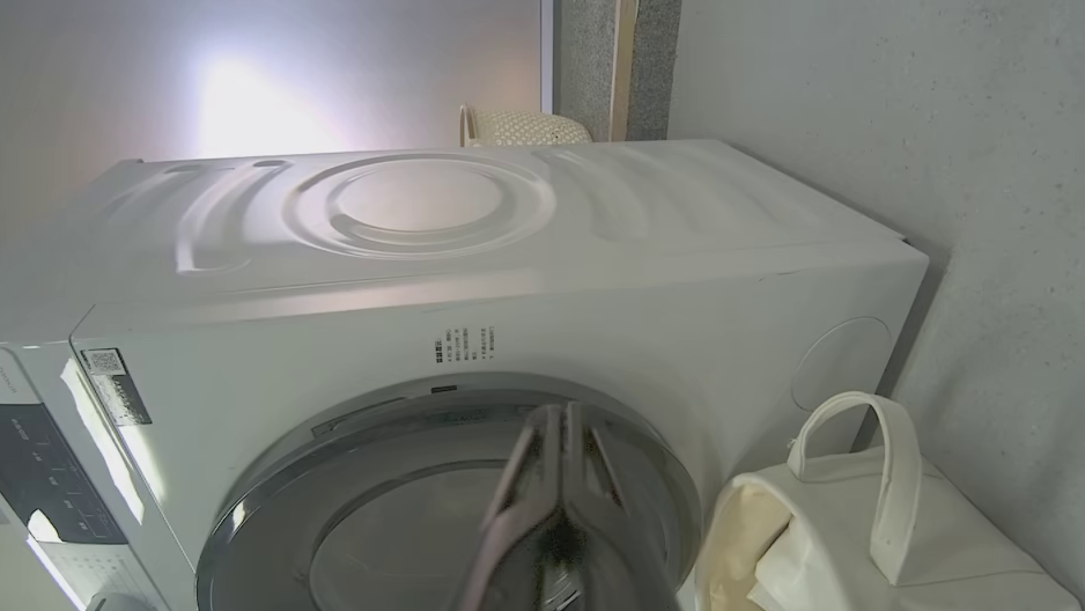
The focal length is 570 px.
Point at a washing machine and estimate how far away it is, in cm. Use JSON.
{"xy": [230, 374], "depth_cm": 37.5}
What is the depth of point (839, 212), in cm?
56.4
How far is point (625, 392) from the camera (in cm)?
47.1
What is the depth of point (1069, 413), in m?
0.421
